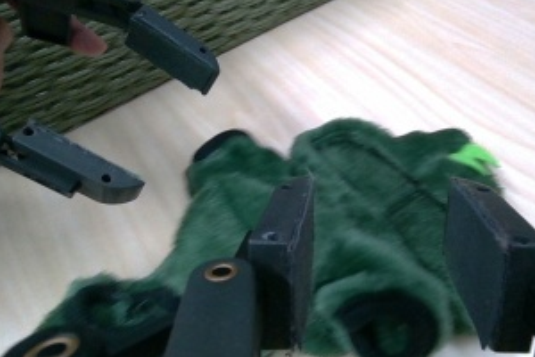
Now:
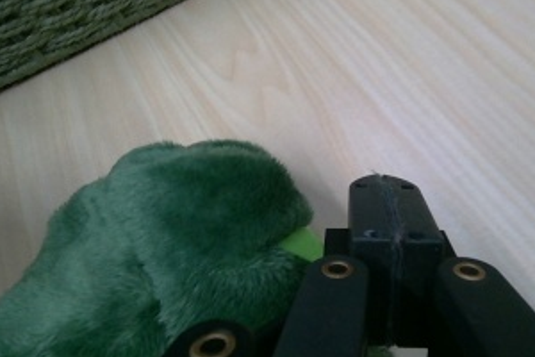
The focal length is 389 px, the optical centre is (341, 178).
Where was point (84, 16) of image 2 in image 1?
[103, 88]
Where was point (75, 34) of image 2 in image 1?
[94, 103]
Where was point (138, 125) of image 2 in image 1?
[155, 174]
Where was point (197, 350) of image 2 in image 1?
on the gripper
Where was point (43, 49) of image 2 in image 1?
[65, 115]
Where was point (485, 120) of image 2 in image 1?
hidden
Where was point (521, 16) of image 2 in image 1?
[450, 82]
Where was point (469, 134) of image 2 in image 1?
hidden
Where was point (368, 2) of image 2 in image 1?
[336, 73]
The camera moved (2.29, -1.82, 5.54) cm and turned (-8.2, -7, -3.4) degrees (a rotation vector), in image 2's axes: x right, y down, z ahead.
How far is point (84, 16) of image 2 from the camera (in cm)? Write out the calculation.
Match in image 1: (103, 88)
Lens distortion: small
With the camera's turn undone = (103, 88) rotated by (8.2, 7, 3.4) degrees = (162, 22)
Shift in x = 162 − 84 = 78 px
Pixels from centre = 162 − 341 = -179 px
Depth = (focal length × move right − pixels from centre × move ahead) / shift = (389 × 2.29 − (-179) × 5.54) / 78 = (890.81 − (-991.66)) / 78 = 1882.47 / 78 = 24.1 cm
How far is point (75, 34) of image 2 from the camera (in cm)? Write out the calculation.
Match in image 1: (94, 103)
Lens distortion: small
With the camera's turn undone = (94, 103) rotated by (8.2, 7, 3.4) degrees = (154, 37)
Shift in x = 154 − 75 = 79 px
Pixels from centre = 154 − 341 = -187 px
Depth = (focal length × move right − pixels from centre × move ahead) / shift = (389 × 2.29 − (-187) × 5.54) / 79 = (890.81 − (-1035.98)) / 79 = 1926.79 / 79 = 24.4 cm
